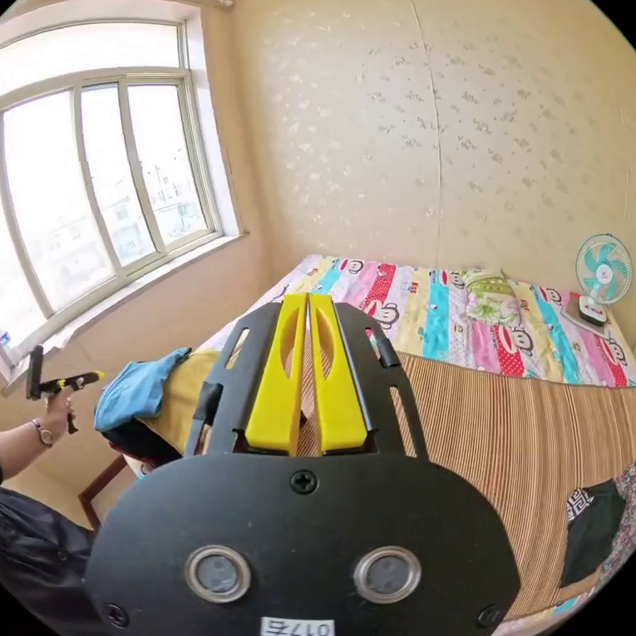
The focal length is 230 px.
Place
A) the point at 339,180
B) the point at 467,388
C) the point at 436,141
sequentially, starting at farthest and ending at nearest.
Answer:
1. the point at 339,180
2. the point at 436,141
3. the point at 467,388

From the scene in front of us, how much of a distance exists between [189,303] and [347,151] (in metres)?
1.361

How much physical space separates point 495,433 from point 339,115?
1721 millimetres

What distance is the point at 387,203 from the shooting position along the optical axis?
128.6 cm

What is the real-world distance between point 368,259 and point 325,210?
450mm

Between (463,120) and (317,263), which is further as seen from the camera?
(317,263)

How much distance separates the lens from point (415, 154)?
1053 millimetres

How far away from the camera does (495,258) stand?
1.137m

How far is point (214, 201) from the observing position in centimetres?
150.4

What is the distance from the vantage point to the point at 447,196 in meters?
1.101

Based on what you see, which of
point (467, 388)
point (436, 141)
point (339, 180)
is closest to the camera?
point (467, 388)

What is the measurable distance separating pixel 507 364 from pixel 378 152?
127.6 cm

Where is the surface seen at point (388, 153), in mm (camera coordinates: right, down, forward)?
(426, -946, 1116)

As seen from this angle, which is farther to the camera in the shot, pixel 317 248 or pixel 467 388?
pixel 317 248

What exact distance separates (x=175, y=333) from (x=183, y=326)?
67 millimetres

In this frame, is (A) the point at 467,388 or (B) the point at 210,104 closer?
(A) the point at 467,388

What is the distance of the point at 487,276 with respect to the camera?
110.3 centimetres

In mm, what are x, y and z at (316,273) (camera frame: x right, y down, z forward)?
(-9, -282, 1474)

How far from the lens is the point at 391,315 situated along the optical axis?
105.4 cm

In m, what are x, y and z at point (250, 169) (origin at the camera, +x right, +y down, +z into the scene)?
(-0.506, -1.133, 1.507)

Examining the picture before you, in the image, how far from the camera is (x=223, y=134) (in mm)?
1222

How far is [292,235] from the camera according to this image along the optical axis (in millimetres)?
1713

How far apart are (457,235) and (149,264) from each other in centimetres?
187.6
